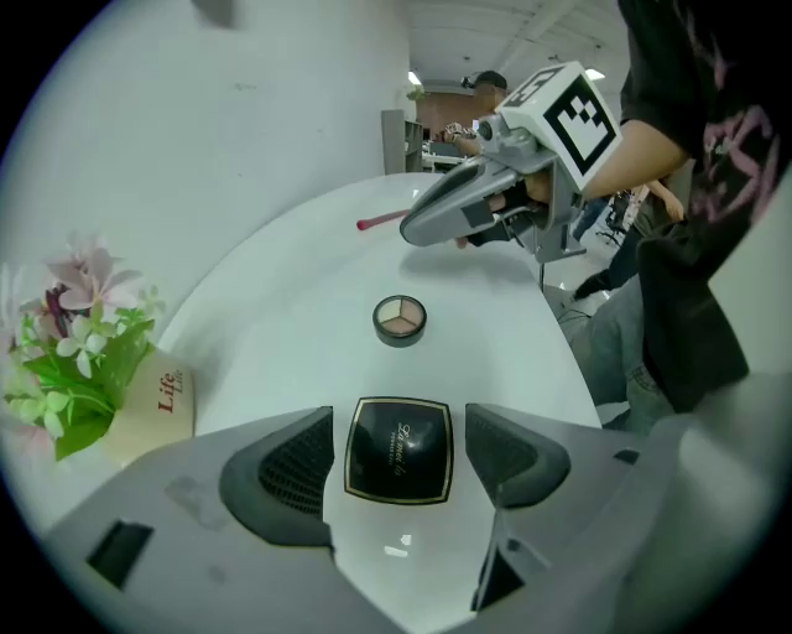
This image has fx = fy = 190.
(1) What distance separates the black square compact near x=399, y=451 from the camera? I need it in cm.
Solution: About 9.9 centimetres.
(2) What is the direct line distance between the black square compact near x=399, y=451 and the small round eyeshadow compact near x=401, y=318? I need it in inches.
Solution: About 4.1 inches.
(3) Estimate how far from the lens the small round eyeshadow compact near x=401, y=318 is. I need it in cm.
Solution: About 16.5 centimetres.
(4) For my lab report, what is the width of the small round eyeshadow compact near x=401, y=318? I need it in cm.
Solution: About 4.7 centimetres.
